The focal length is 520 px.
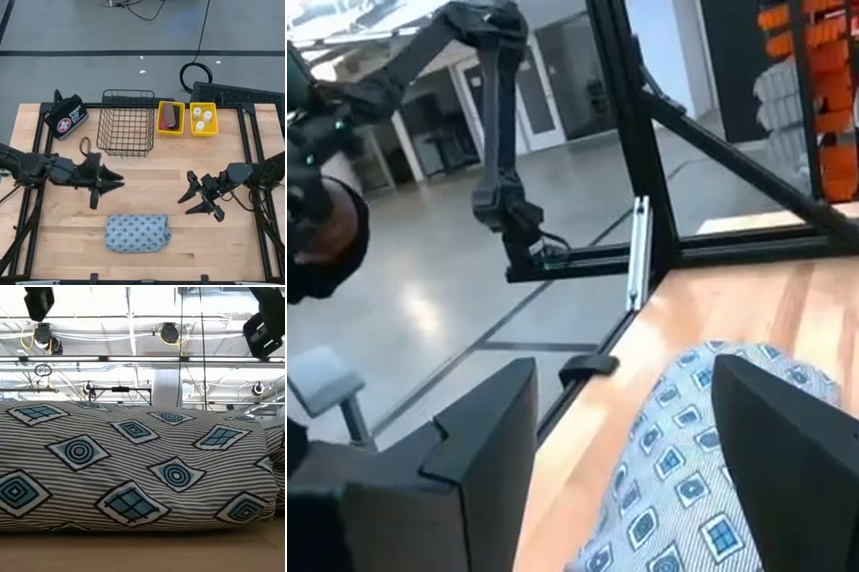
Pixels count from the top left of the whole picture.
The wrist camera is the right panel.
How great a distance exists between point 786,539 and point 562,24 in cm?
535.0

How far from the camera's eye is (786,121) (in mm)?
2527

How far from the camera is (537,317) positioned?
267.7 cm

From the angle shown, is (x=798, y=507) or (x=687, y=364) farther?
(x=687, y=364)

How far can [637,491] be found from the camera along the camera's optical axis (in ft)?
0.933

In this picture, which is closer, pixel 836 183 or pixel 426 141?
pixel 836 183

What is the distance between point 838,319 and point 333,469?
61.1cm

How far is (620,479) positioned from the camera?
12.29 inches

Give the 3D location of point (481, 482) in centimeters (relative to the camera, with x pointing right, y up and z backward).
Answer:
(-1.2, -2.5, -6.5)

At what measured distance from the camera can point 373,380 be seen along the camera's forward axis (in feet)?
8.325

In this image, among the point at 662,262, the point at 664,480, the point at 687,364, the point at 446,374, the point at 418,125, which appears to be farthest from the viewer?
the point at 418,125

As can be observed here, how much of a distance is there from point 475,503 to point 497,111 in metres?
0.741

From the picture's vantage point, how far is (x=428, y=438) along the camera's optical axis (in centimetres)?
6.9

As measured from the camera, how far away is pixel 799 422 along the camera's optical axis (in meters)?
0.073

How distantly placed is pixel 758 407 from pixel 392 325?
330.7 cm

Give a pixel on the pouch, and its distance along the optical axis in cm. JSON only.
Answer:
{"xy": [701, 461], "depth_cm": 28.3}

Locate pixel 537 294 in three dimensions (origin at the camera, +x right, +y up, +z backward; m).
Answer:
(-0.207, -0.051, -2.979)

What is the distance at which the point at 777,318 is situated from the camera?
19.99 inches
